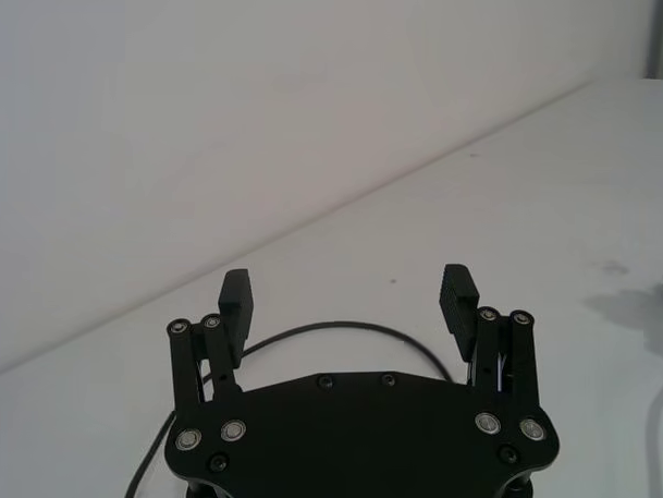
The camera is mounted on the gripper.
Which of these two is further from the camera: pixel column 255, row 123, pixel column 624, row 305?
Pixel column 255, row 123.
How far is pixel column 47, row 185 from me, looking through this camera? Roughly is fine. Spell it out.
Thirty-seven centimetres.
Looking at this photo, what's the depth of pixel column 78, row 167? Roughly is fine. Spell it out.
Thirty-eight centimetres.
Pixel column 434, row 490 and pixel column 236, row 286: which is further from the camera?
Pixel column 236, row 286.
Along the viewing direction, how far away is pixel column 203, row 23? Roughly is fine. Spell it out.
Forty-one centimetres.
